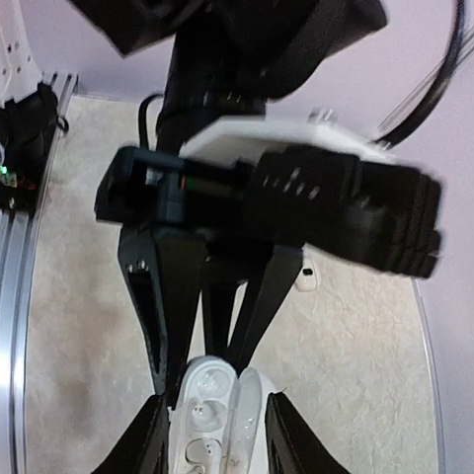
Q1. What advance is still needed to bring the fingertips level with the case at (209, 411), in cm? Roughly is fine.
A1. 2 centimeters

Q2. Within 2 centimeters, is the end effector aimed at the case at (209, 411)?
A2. no

